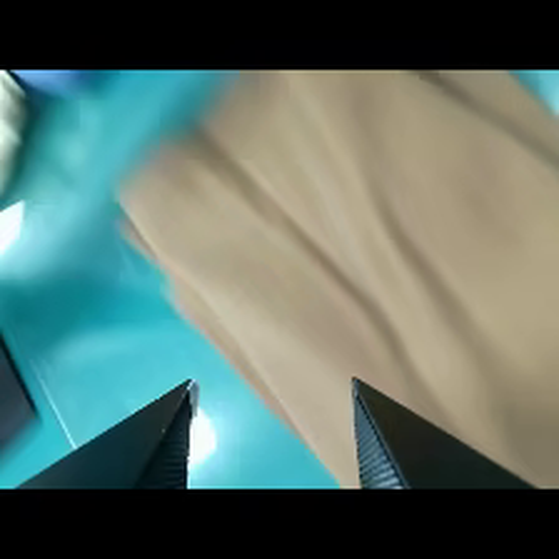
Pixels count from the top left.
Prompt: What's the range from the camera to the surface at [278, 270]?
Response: 13.1 inches.

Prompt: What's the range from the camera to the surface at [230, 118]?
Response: 13.5 inches.

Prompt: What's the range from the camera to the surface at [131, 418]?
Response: 5.3 inches.

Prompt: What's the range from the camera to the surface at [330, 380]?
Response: 12.4 inches.

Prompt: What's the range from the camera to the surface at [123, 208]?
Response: 16.0 inches.

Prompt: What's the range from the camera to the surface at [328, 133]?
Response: 12.0 inches.

